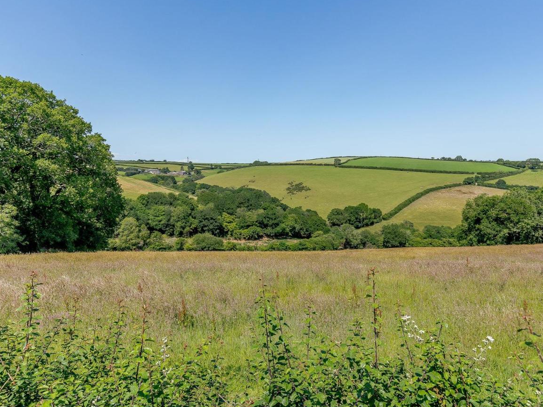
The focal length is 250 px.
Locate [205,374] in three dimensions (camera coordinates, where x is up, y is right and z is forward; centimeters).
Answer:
(-200, -77, 297)

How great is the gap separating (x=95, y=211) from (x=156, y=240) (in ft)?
159

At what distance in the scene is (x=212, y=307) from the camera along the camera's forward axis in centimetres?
608

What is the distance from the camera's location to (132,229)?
2418 inches

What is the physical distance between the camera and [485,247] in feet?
73.8

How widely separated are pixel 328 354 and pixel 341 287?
17.4ft

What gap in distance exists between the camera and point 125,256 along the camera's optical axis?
13288mm

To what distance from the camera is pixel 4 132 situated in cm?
1500

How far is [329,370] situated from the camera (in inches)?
114

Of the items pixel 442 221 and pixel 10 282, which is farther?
pixel 442 221

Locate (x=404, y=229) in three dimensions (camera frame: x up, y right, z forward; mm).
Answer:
(-6553, 33511, 64873)

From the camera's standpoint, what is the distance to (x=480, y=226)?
4607 centimetres

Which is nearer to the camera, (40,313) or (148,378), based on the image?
(148,378)

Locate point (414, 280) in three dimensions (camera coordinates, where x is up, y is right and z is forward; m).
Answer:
(-2.51, 4.63, 8.36)

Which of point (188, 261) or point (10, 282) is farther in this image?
point (188, 261)

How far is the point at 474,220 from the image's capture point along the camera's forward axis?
4776 centimetres

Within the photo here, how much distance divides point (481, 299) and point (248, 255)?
39.3 ft

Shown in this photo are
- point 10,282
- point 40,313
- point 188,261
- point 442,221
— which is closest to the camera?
point 40,313

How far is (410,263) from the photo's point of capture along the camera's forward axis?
11263 mm

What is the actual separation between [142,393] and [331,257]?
13386 millimetres

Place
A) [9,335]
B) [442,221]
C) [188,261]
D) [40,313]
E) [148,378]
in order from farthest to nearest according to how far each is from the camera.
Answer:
1. [442,221]
2. [188,261]
3. [40,313]
4. [9,335]
5. [148,378]

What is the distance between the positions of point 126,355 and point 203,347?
1962mm

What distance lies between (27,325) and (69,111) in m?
23.3
